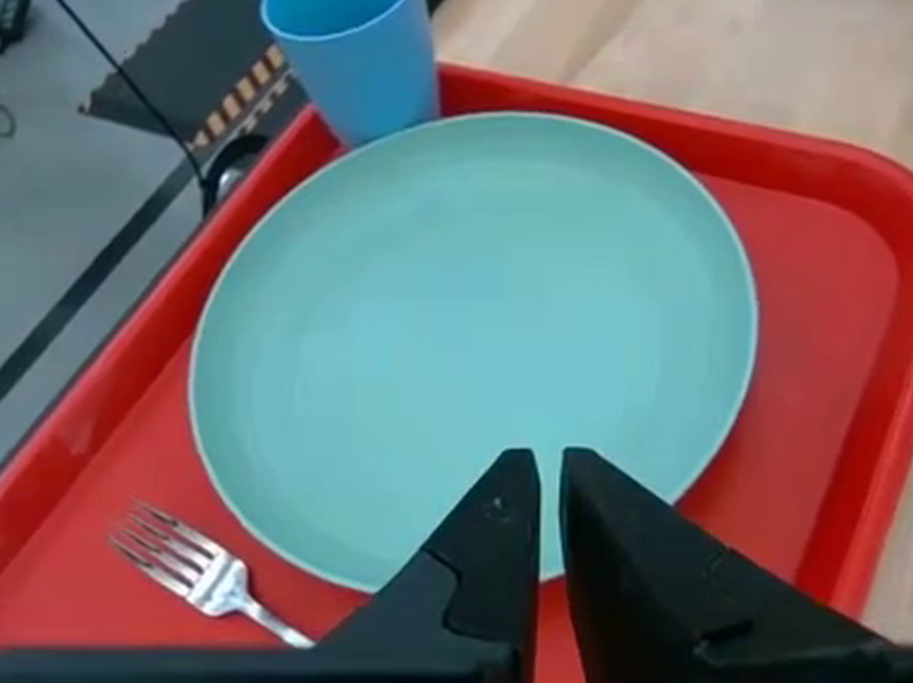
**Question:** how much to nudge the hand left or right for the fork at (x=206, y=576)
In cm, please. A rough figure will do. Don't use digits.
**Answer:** Left: thirteen centimetres

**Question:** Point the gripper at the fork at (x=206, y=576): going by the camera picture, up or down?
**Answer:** Down

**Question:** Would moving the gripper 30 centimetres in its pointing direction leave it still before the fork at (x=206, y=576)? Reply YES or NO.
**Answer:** NO

